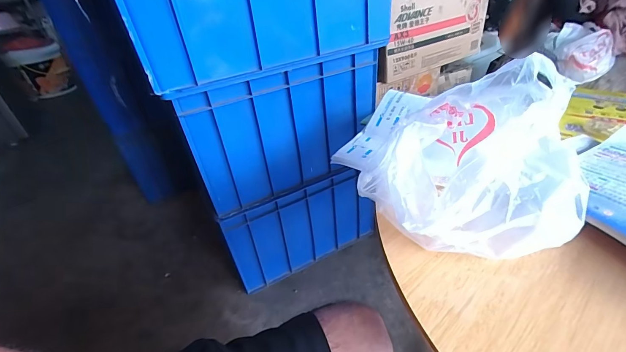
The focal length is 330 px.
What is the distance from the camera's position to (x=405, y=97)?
0.673 metres

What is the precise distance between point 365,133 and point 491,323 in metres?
0.414

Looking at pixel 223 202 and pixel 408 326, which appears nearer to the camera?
pixel 223 202

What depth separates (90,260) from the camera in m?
1.216

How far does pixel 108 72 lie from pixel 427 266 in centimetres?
113.0

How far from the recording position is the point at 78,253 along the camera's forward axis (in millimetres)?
1241

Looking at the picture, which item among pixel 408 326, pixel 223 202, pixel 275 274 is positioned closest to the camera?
pixel 223 202

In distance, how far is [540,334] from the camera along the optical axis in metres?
0.314

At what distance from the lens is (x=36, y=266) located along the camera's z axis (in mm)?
1211

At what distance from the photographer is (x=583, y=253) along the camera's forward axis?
0.389m

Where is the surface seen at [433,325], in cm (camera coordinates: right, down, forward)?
(12.4, 15.3, 32.9)

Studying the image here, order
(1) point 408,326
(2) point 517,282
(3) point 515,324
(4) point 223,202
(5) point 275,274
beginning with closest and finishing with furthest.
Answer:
1. (3) point 515,324
2. (2) point 517,282
3. (4) point 223,202
4. (1) point 408,326
5. (5) point 275,274

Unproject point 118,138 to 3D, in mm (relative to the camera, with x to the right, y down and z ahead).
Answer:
(-720, -140, 1261)

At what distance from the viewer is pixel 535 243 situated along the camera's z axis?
369mm

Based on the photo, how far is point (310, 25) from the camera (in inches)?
42.75

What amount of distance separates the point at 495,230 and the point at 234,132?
543 millimetres

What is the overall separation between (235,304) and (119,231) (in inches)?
23.92

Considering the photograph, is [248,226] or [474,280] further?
[248,226]

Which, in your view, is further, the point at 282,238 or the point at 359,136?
the point at 282,238

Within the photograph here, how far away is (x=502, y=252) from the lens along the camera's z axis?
373 millimetres

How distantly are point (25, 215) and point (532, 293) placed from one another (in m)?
1.828

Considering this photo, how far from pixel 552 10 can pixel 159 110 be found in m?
1.806

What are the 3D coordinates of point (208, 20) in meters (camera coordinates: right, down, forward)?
(-0.326, -0.489, 1.055)
